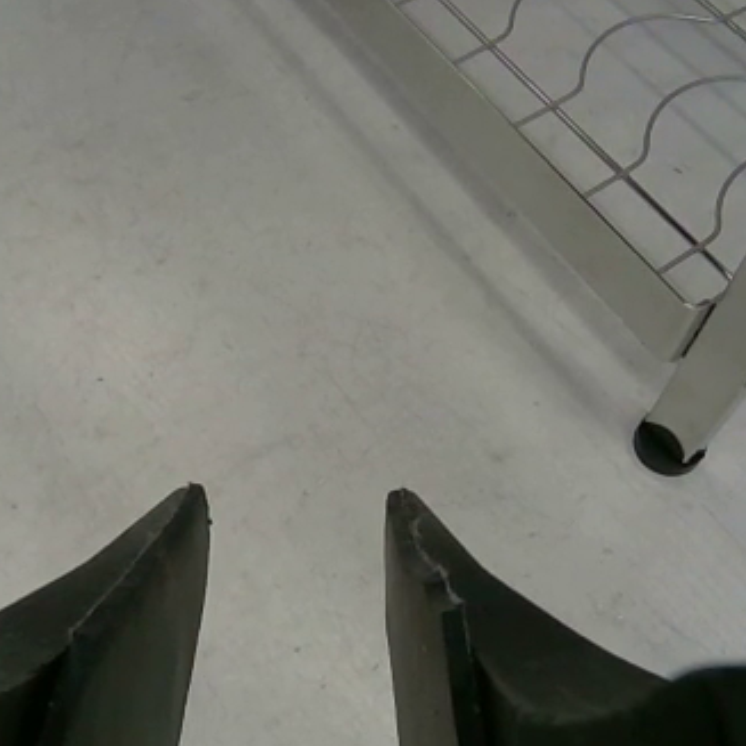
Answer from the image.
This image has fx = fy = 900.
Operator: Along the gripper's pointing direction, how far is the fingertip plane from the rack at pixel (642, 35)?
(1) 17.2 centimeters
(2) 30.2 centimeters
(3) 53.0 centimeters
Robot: 2
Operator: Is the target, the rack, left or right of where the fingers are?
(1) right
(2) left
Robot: 1
